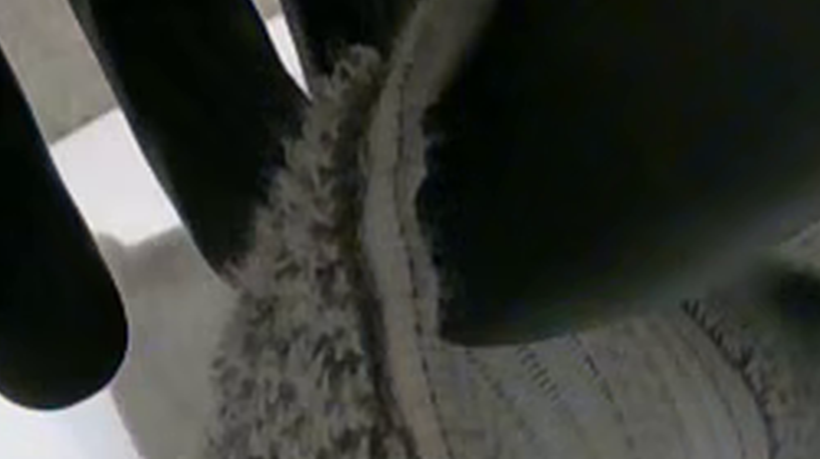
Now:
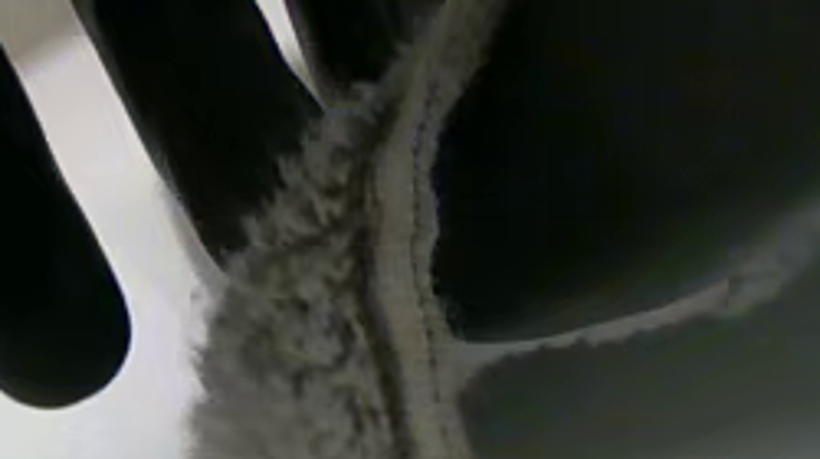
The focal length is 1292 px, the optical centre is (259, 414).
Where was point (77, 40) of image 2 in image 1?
hidden
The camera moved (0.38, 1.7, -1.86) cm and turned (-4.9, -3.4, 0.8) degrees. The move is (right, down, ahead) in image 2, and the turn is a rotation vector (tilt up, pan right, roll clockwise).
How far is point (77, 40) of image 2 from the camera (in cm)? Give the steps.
Match in image 1: hidden, so can't triangulate
Depth by eye ~ 58.6 cm
